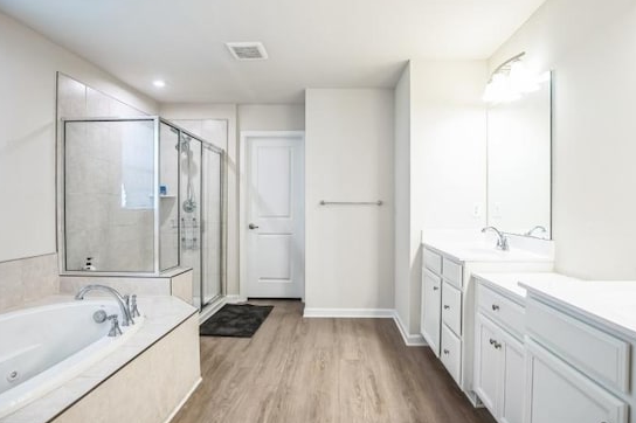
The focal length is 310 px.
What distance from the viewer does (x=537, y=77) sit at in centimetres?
195

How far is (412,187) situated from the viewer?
8.62ft

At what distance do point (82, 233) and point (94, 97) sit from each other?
118 cm

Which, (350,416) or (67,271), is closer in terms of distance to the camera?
(350,416)

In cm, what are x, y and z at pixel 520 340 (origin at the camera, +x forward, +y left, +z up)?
(141, -91, -58)

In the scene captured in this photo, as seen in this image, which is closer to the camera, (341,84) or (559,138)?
(559,138)

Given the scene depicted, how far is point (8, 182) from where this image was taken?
2.06 metres

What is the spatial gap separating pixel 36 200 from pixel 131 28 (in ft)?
4.55

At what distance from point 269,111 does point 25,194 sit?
2.44 meters

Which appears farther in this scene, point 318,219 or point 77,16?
point 318,219

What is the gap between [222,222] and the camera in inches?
151

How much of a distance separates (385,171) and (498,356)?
6.84ft

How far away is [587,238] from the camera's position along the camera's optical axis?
1.58 m

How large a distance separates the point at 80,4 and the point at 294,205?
2598 mm

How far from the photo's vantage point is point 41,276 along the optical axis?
2.29 metres

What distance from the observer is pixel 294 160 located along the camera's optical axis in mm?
3859

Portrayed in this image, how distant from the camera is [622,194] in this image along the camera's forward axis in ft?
4.51

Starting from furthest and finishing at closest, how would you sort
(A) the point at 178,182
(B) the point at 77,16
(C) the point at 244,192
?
(C) the point at 244,192 > (A) the point at 178,182 > (B) the point at 77,16

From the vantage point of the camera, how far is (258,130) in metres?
3.83

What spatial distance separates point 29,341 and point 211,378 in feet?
3.56

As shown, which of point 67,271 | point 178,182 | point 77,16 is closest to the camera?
point 77,16

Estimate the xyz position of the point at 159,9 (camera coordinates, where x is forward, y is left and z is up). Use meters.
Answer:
(1.93, 1.00, 1.27)

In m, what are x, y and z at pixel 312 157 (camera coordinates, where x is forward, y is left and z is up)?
(3.30, 0.05, 0.59)
